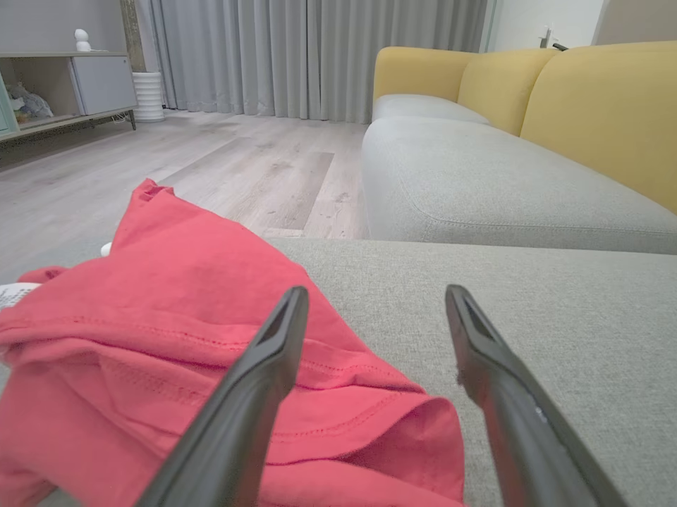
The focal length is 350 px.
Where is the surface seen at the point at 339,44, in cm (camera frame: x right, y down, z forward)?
(1.6, -190.9, 321.0)

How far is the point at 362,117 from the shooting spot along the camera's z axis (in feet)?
11.410

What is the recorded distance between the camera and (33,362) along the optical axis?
13.8 centimetres

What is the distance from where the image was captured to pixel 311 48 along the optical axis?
10.644 feet

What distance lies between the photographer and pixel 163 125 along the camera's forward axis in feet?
9.291

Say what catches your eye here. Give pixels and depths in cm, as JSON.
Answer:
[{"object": "grey cushion", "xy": [628, 352], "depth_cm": 20.5}, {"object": "crumpled red garment", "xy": [171, 317], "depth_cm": 16.1}]

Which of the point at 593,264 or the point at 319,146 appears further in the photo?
the point at 319,146

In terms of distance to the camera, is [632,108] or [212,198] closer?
[632,108]

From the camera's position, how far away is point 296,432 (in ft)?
0.485

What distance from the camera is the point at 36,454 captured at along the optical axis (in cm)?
12.6

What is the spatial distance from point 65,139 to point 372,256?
270.8 cm

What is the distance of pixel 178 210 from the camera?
257mm

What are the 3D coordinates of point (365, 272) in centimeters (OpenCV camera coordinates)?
(2.5, 1.7, 30.8)

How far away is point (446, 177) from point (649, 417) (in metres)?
0.557

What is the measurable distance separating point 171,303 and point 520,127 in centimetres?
169.9

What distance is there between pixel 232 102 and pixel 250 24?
69.9 centimetres

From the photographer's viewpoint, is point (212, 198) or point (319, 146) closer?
point (212, 198)

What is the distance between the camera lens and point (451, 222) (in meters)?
0.548
